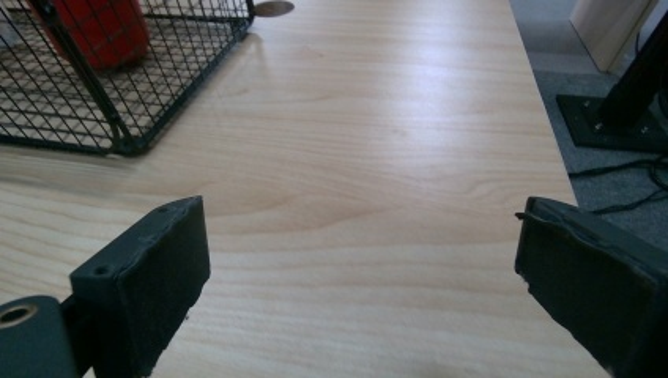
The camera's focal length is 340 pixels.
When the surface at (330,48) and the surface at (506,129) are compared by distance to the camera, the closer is the surface at (506,129).
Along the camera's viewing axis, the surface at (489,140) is 20.8 cm out.
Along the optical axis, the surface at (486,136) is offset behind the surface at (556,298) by 13.2 cm.
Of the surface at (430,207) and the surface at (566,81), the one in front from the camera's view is the surface at (430,207).
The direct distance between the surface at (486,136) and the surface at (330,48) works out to 16.2 cm.
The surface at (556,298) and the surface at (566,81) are 168.5 cm apart.
